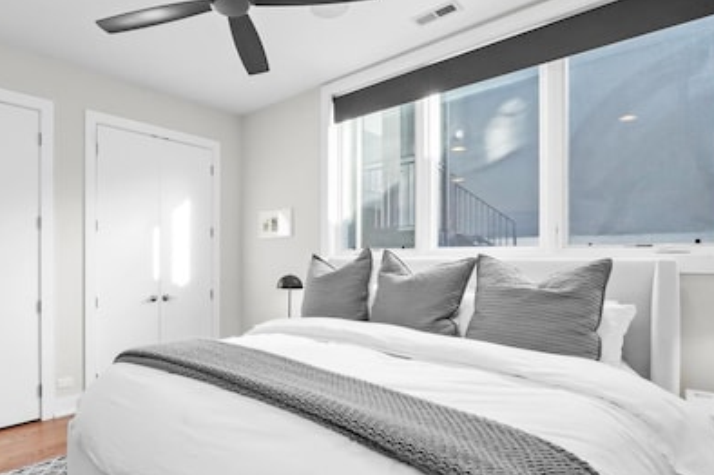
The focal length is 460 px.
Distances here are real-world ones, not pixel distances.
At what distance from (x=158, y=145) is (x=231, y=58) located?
1.05 metres

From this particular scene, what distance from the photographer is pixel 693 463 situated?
1679 mm

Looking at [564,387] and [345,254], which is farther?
[345,254]

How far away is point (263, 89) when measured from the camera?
3970 millimetres

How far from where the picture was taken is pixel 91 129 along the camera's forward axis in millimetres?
3246

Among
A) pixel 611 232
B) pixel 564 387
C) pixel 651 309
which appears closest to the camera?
pixel 564 387

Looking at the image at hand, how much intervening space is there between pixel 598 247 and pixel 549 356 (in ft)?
3.65

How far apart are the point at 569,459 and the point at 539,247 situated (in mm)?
1999

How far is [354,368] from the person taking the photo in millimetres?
1819

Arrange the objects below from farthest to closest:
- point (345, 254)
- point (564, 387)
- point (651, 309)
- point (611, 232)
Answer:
point (345, 254) → point (611, 232) → point (651, 309) → point (564, 387)

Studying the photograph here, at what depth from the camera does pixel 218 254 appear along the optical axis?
169 inches

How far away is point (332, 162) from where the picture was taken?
3.94 m

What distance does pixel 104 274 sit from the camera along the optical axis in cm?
331

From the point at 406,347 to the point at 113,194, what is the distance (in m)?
2.65

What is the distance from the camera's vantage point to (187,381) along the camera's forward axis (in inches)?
62.2

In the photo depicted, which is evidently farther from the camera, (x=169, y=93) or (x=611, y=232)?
(x=169, y=93)

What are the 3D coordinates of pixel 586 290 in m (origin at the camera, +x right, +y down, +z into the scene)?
(0.96, 0.24, 2.23)

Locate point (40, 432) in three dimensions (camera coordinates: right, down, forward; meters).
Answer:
(-2.12, 1.31, 2.65)

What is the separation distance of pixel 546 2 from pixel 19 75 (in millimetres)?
3406

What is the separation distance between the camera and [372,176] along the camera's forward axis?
153 inches

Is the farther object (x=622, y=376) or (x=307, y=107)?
(x=307, y=107)

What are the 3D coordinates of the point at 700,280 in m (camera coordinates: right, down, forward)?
(1.57, 0.21, 2.51)

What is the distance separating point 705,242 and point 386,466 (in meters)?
2.30
